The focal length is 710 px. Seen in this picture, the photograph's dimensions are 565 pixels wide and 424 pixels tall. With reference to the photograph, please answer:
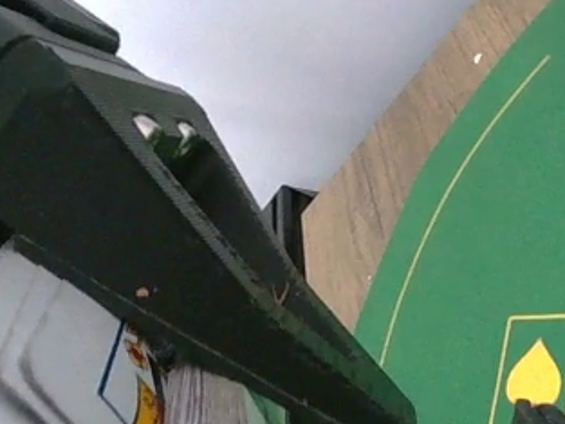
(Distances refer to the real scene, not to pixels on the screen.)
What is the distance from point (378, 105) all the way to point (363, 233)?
0.169 metres

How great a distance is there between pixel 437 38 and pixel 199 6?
19.2cm

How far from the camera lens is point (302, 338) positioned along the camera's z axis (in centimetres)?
10.3

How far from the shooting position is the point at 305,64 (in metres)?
0.580

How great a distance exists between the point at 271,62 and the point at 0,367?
52.2 centimetres

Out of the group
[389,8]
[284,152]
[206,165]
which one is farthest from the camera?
[284,152]

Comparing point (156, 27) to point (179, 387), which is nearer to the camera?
point (179, 387)

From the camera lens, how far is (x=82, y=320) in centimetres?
9.0

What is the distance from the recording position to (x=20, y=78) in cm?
8.6

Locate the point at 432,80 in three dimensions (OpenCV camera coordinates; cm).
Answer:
(10.3, -9.1, 47.9)

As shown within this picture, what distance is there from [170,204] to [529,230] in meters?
0.273

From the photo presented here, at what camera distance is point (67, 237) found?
90 millimetres

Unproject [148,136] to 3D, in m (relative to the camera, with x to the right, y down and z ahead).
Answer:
(-0.021, -0.012, 0.115)

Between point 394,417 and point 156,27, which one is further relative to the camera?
point 156,27

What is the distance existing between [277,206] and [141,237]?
56.3 centimetres

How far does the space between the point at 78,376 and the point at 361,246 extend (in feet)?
1.319

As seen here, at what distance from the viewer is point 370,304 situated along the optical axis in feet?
1.425

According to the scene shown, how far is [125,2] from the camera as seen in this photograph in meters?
0.541

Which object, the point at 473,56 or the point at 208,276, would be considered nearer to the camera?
the point at 208,276

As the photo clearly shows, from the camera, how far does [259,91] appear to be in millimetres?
597

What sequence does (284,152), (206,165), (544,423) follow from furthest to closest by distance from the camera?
(284,152)
(206,165)
(544,423)

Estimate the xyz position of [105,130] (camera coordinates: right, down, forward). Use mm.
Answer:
(-22, -10, 89)

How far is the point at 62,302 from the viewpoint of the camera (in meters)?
0.090
